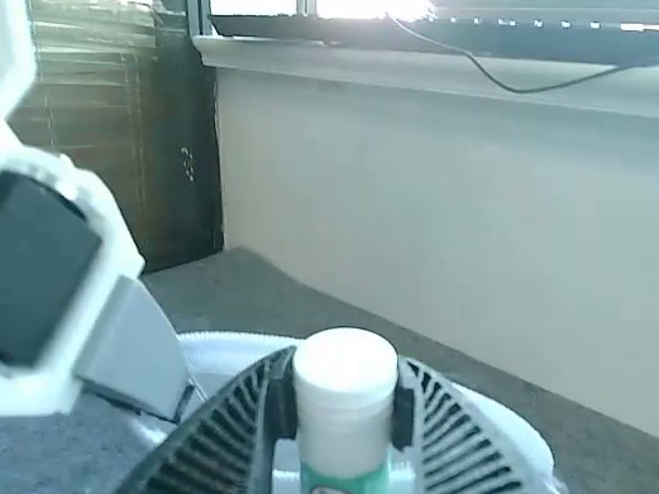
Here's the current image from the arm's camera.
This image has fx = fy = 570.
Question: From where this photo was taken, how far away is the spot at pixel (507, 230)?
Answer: around 48.6 cm

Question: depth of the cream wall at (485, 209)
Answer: around 49.6 cm

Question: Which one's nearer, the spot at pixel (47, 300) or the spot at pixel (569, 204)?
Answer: the spot at pixel (47, 300)

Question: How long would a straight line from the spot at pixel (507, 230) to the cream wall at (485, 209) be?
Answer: around 2.8 cm

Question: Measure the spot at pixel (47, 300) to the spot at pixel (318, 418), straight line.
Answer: around 5.8 cm

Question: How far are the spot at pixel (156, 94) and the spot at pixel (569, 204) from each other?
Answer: around 50.9 cm

